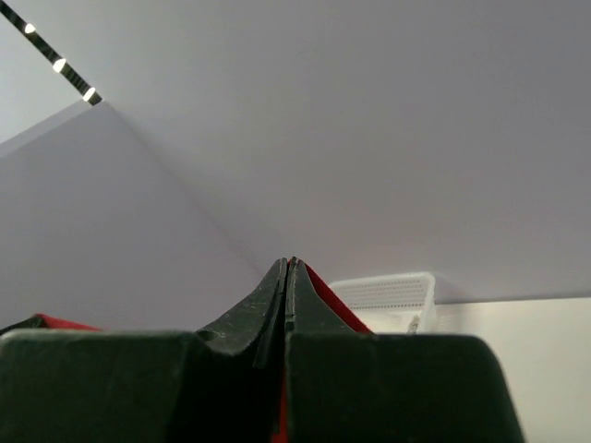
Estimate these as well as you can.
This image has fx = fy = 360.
I'd like to know which is nearer the camera: point (388, 161) or point (238, 175).

Point (388, 161)

I'd like to know which is nearer the camera: point (115, 206) or point (539, 383).

Point (539, 383)

I'd like to know which is nearer the camera: point (425, 205) or point (488, 85).

Point (488, 85)

Please tell me the depth of point (506, 29) as seen from the camera. Measure in centimeters.

48.9 cm

